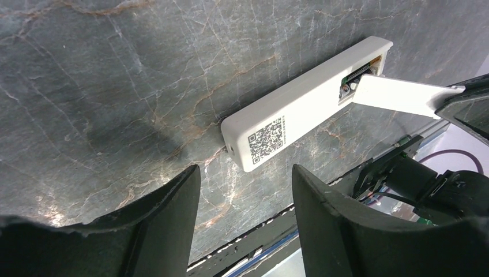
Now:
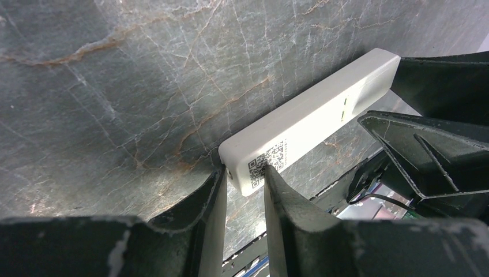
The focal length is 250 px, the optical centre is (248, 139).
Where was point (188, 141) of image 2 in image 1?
[201, 105]
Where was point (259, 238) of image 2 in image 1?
[262, 224]
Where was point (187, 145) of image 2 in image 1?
[200, 109]
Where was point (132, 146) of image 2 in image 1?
[153, 100]
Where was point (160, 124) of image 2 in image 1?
[178, 84]
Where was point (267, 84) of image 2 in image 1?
[274, 62]
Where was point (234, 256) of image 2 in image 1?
[238, 239]
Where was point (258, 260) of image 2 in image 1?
[261, 250]
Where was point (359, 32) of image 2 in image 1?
[360, 23]
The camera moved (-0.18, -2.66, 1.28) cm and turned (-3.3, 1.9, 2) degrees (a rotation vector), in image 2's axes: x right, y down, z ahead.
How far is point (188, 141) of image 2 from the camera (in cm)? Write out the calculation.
Same point in image 1: (201, 105)
Lens distortion: small
Corrected for the turn = (201, 105) rotated by (3.3, -1.9, -2) degrees = (190, 92)
Shift in y = 92 − 141 = -49 px
Pixels from centre = 92 − 139 = -47 px
Depth = (focal length × move down − pixels from centre × move ahead) / shift = (250 × (-2.66) − (-47) × 1.28) / (-49) = (-665 − (-60.16)) / (-49) = -604.84 / (-49) = 12.3 cm
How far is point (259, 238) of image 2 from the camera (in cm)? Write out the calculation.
Same point in image 1: (262, 224)
Lens distortion: small
Corrected for the turn = (262, 224) rotated by (3.3, -1.9, -2) degrees = (256, 208)
Shift in y = 208 − 238 = -30 px
Pixels from centre = 208 − 139 = 69 px
Depth = (focal length × move down − pixels from centre × move ahead) / shift = (250 × (-2.66) − 69 × 1.28) / (-30) = (-665 − 88.32) / (-30) = -753.32 / (-30) = 25.1 cm
